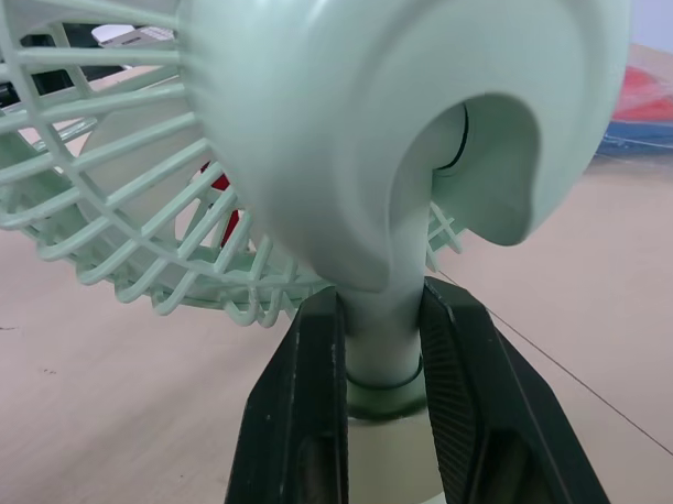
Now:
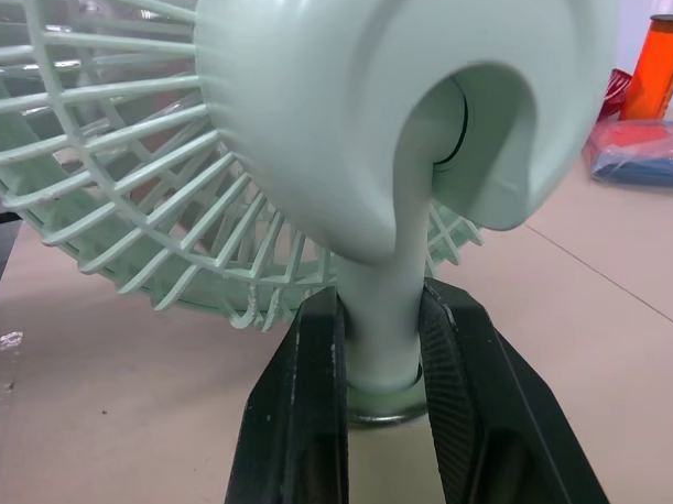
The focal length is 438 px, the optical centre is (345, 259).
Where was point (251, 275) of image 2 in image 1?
moved
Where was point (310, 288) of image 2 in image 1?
moved
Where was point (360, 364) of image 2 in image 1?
moved
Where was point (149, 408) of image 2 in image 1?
out of view
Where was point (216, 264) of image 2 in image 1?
moved
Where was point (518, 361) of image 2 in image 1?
on the gripper
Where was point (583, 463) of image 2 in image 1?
on the gripper
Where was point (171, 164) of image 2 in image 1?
moved
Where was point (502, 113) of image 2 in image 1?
moved
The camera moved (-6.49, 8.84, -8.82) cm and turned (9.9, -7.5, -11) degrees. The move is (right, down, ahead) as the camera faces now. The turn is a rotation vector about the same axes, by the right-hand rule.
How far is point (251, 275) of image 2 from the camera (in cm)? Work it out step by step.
In image 1: it moved, so can't triangulate
Estimated depth ~ 8.5 cm
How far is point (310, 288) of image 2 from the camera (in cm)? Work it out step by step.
In image 1: it moved, so can't triangulate
Estimated depth ~ 9.4 cm
